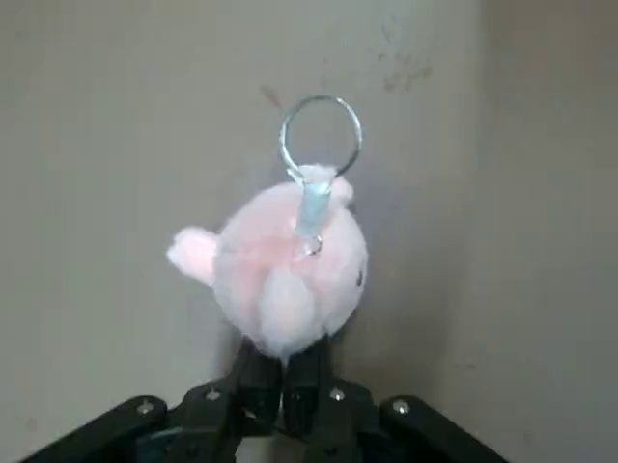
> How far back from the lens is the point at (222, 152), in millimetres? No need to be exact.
242 mm
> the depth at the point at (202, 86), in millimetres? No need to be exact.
249 mm
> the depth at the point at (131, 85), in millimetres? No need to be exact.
249 mm
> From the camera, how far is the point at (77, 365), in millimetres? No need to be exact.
222 mm
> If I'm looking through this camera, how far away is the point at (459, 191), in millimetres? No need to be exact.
240 mm
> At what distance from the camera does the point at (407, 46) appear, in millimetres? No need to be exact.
255 mm
